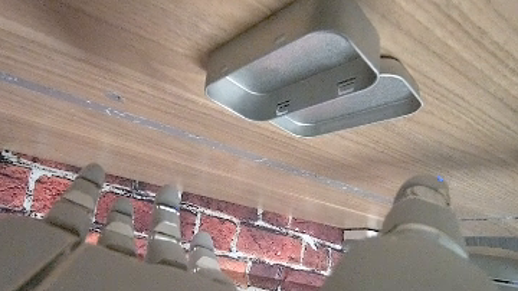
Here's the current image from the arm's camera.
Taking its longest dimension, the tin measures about 98 millimetres.
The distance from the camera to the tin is 201 millimetres.
